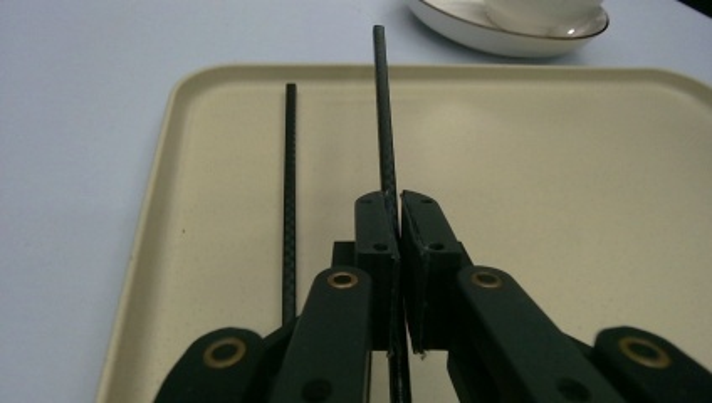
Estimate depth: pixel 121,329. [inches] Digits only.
4.3

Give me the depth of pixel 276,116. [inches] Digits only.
8.2

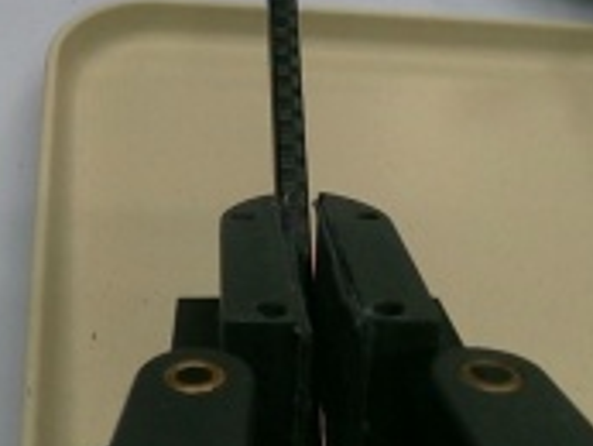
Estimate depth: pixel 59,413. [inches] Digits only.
5.7

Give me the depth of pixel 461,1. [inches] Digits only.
11.6

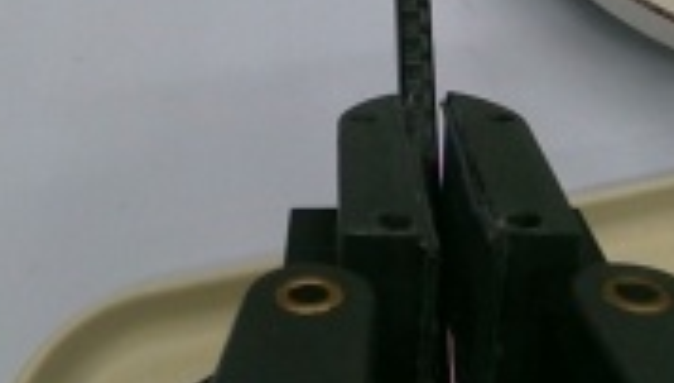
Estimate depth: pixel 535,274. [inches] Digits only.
2.9

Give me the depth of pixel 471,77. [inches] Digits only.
9.8

